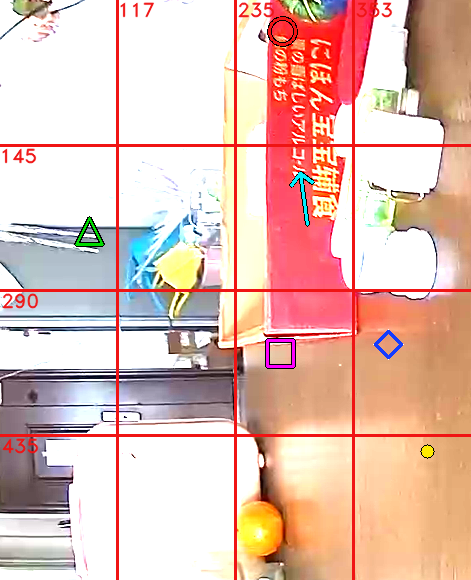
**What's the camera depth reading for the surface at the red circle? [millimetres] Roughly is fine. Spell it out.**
four hundred fifty millimetres

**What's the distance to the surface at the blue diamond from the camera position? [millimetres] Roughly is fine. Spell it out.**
three hundred eighty-four millimetres

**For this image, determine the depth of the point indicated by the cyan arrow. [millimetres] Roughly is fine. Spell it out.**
four hundred forty millimetres

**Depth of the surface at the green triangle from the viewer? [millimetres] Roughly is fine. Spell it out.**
three thousand two hundred seventy-seven millimetres

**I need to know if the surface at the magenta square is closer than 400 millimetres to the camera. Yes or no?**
no

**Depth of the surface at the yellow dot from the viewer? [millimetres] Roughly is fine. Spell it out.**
three hundred thirty-one millimetres

